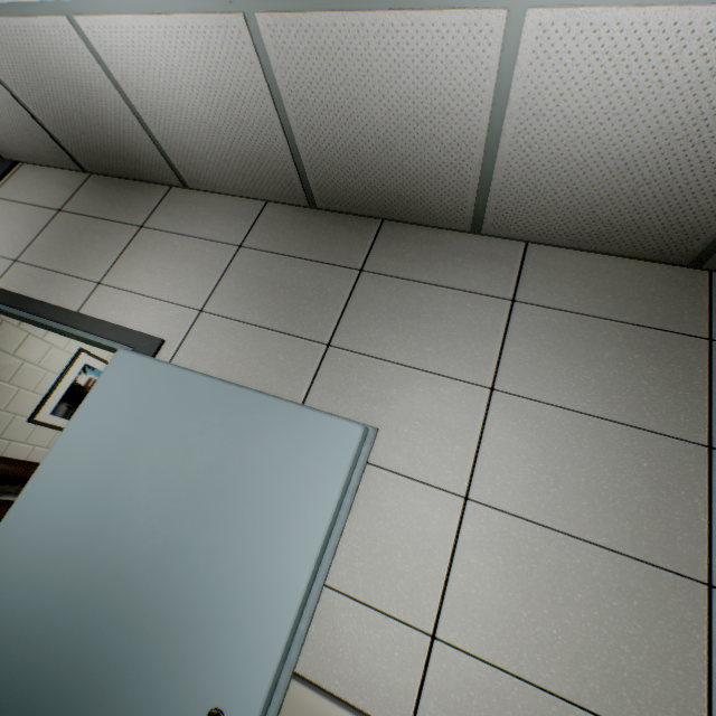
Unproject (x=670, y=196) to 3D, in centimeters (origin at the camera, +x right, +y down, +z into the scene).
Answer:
(126, -65, 144)

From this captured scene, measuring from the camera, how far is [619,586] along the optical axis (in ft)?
4.09

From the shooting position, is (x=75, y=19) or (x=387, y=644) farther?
(x=75, y=19)

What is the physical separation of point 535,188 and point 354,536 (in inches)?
66.9

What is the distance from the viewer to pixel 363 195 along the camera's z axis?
2008 millimetres

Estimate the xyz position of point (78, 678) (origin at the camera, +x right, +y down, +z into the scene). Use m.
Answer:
(-0.96, 1.10, 1.23)

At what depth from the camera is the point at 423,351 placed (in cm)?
174

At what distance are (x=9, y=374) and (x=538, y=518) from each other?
4.58m

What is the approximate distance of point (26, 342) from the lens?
11.5 ft

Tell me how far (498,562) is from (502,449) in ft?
1.38

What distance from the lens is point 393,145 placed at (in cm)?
168

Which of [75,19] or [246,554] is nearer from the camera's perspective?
[246,554]

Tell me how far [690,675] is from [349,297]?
1906 millimetres

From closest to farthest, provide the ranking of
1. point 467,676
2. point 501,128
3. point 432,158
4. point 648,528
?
1. point 467,676
2. point 648,528
3. point 501,128
4. point 432,158

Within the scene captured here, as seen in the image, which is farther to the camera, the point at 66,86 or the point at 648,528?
the point at 66,86

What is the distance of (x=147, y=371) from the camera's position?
1.78 m

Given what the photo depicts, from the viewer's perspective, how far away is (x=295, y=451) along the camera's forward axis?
1.41 metres

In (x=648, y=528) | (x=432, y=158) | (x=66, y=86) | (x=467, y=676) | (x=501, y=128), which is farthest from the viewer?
(x=66, y=86)

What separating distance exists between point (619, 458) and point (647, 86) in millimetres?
1307

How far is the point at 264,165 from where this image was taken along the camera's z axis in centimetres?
207

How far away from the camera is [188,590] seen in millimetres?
1275

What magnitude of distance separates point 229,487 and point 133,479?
1.54 feet

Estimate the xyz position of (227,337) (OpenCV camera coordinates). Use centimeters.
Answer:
(-71, -11, 196)
